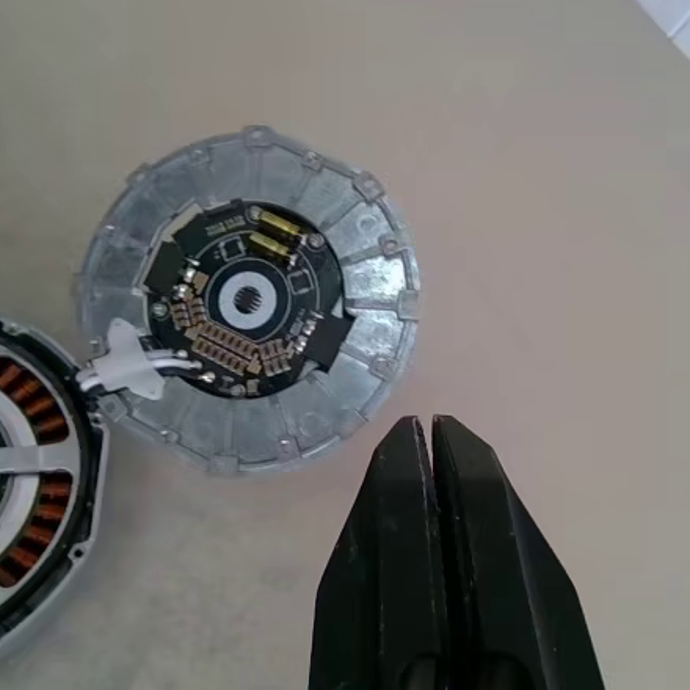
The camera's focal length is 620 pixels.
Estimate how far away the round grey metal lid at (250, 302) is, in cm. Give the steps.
True size ≈ 8.4 cm
Edge pixels: (101, 227), (400, 377)
Apparent size = √((400 − 101)² + (377 − 227)²) = 335 px
Depth = focal length × true size / apparent size = 620 × 8.4 / 335 = 15.5 cm
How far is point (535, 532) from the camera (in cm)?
7.6
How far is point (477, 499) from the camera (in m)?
0.08
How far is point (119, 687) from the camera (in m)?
0.16
